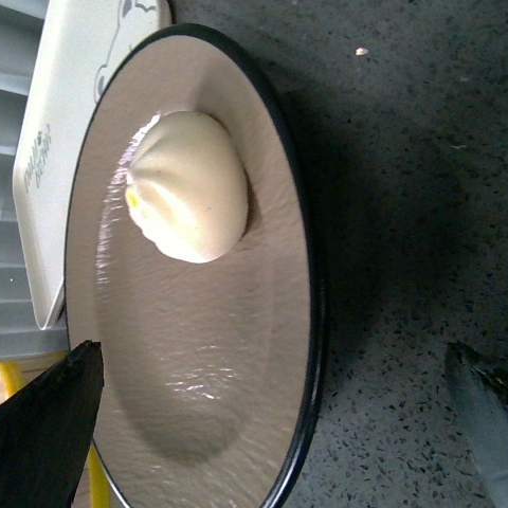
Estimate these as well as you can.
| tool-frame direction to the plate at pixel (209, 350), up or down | down |
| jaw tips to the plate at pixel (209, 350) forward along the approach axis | 3.0 inches |
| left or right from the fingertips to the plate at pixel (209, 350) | left |
